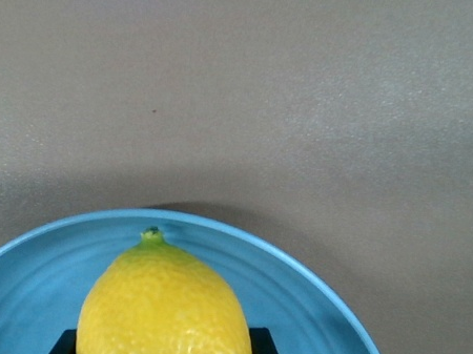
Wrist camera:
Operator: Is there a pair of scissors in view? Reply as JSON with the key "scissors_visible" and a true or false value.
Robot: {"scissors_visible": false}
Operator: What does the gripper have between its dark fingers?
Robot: A yellow lemon
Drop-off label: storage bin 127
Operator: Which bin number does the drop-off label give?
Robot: Bin 127
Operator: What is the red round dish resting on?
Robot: The round dish is blue, not red, and it rests on a plain grey surface.
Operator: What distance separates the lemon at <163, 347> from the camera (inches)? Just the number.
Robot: 4.6
